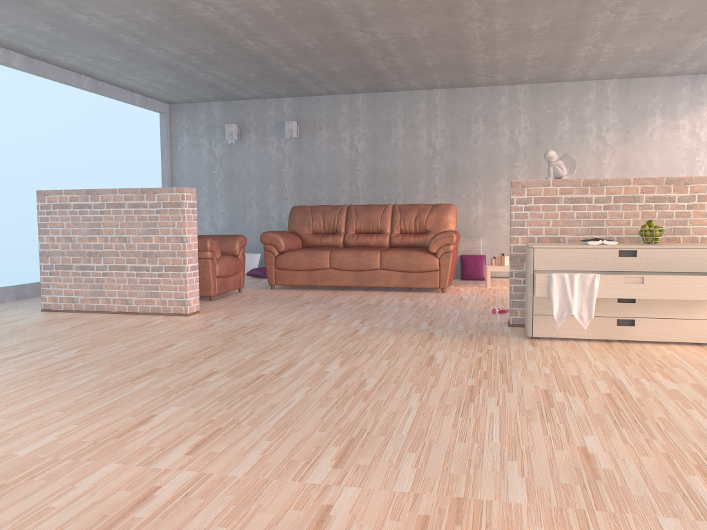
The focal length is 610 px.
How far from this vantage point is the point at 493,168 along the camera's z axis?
7920 millimetres

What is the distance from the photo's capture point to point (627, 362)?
3328 millimetres

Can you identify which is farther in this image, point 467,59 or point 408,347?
point 467,59

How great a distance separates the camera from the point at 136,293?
16.9 ft

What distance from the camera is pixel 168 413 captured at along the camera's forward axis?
8.24 ft

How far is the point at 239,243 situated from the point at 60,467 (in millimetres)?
4662

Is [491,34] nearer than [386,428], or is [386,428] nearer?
[386,428]

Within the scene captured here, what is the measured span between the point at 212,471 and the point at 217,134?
7.45m

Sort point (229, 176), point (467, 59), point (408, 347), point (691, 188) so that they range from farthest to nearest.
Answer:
point (229, 176) → point (467, 59) → point (691, 188) → point (408, 347)

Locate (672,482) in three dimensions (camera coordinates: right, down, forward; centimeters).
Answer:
(95, 65, 183)

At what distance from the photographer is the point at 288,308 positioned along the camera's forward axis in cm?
546

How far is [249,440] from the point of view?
2199 mm

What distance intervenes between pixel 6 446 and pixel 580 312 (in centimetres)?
302

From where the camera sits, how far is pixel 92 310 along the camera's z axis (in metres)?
5.25

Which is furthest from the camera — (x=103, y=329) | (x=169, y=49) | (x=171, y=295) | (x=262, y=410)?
(x=169, y=49)

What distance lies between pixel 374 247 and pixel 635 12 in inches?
136

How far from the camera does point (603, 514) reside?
1.63 m

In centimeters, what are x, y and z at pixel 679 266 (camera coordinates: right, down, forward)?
(198, 1, 373)

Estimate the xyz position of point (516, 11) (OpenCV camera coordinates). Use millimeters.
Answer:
(1333, -2072, 5000)

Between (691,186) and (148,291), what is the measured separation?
416cm

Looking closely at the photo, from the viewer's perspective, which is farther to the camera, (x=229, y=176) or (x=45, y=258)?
(x=229, y=176)

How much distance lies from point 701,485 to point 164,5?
4.74 metres

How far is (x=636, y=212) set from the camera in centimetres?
419
